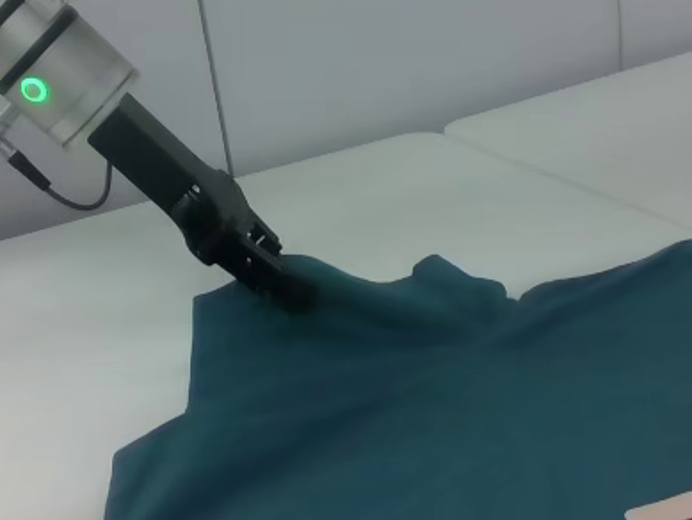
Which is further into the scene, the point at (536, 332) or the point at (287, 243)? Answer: The point at (287, 243).
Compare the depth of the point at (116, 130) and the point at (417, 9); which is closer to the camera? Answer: The point at (116, 130).
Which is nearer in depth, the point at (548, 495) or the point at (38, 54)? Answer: The point at (548, 495).
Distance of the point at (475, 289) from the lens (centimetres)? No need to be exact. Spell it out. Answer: Sixty centimetres.
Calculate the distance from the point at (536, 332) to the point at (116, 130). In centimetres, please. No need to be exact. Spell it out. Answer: Twenty-three centimetres.
